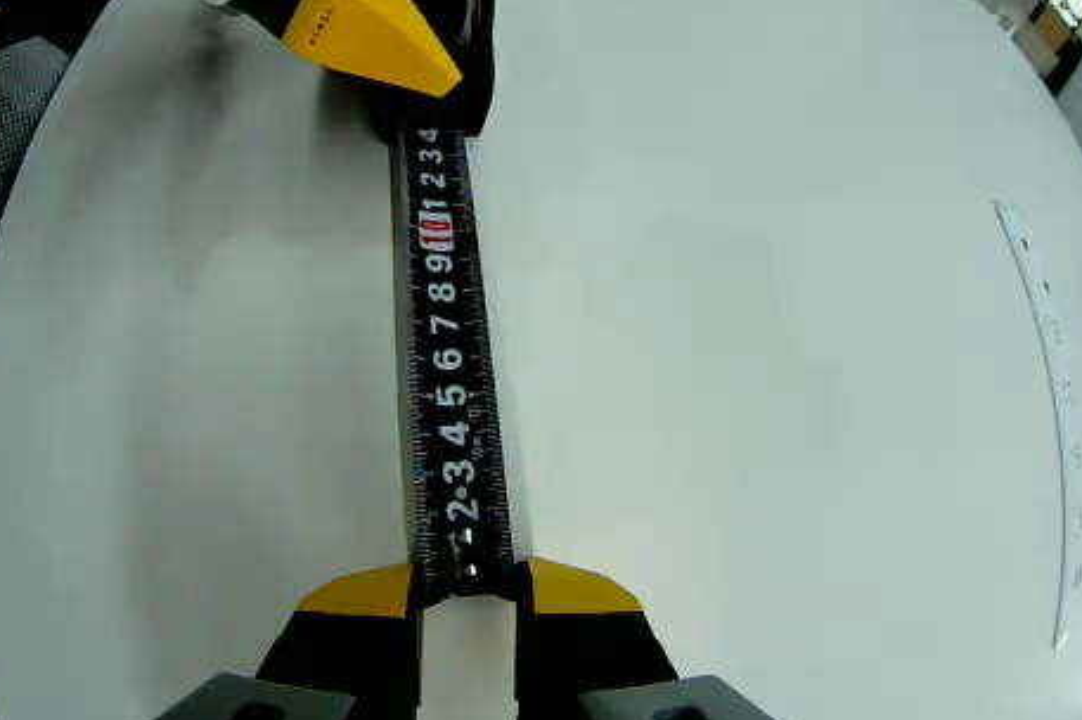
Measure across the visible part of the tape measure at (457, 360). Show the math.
True size ≈ 2.2 cm
Opposite edges: (403, 366), (490, 358)
Apparent size = √((490 − 403)² + (366 − 358)²) = 87 px
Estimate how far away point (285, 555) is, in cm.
12.7
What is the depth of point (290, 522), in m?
0.130
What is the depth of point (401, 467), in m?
0.135
